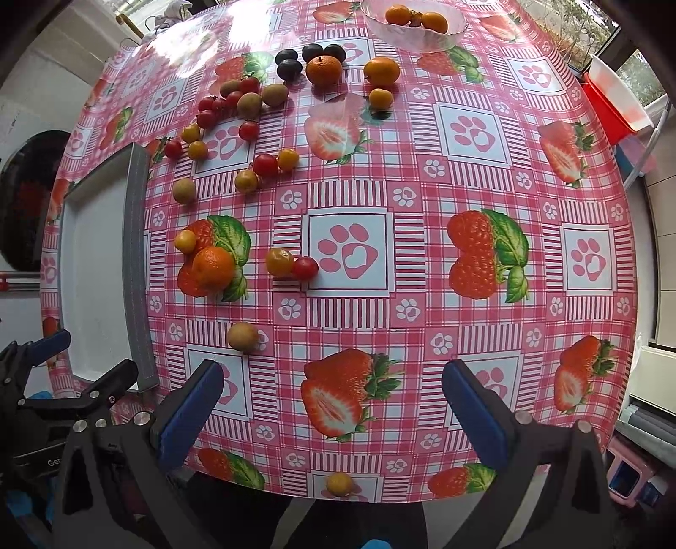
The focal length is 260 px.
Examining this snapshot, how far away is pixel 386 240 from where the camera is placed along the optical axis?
20.8 centimetres

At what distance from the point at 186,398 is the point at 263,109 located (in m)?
0.28

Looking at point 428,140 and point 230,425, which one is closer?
point 428,140

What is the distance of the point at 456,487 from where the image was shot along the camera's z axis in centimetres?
19.1

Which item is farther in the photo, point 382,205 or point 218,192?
point 218,192

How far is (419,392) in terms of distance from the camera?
20.2cm

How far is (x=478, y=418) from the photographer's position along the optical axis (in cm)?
6.9

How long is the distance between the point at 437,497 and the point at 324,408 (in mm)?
170

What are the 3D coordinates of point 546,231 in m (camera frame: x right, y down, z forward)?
(0.212, -0.056, 0.186)

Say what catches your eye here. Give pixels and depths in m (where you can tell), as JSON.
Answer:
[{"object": "tabletop", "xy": [422, 295], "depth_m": 0.204}, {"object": "glass bowl", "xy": [416, 35]}]

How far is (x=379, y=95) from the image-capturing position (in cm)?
19.1

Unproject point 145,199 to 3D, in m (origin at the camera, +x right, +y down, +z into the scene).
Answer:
(-0.226, -0.108, 0.244)

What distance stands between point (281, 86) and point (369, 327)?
25.1 cm

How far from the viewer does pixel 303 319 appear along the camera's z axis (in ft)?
0.71

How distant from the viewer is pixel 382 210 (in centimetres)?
20.9

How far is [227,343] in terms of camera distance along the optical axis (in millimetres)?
226

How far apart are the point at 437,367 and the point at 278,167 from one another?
0.23 meters

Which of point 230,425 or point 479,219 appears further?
point 230,425
